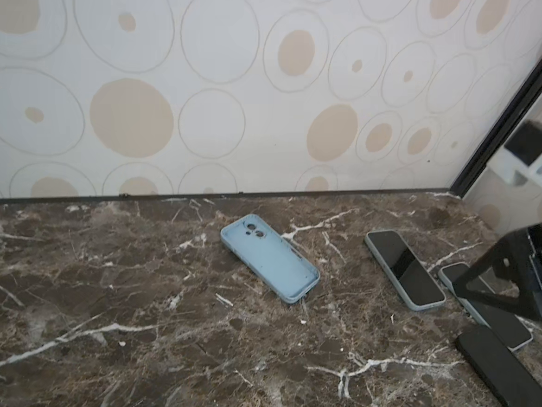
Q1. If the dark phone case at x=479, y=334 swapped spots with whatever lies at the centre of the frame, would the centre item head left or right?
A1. Right

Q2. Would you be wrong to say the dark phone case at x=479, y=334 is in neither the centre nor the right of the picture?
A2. Yes

